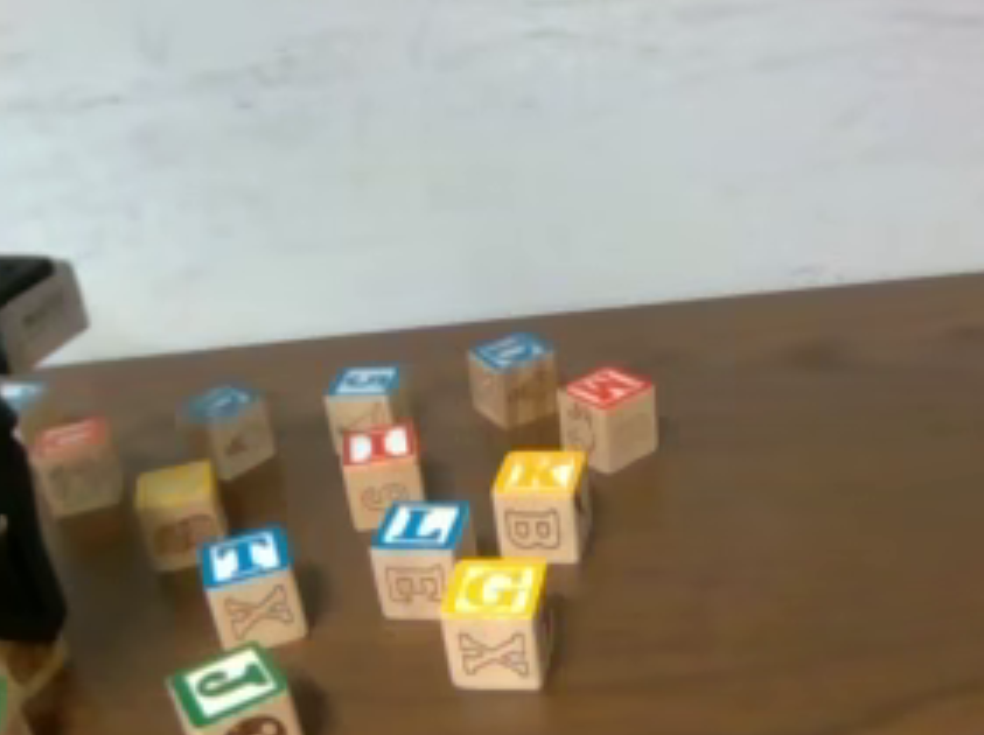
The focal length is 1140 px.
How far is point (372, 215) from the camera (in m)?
0.593
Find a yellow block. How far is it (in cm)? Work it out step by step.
Pixel: (499, 586)
Edges: (449, 589), (544, 589)
Size in pixels = 544 − 449 = 95 px
Physical size ≈ 3.0 cm
Distance from the camera = focal length × physical size ÷ size in pixels = 1140 × 3.0 ÷ 95 = 36.0 cm
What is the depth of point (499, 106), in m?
0.558
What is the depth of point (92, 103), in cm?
57.2
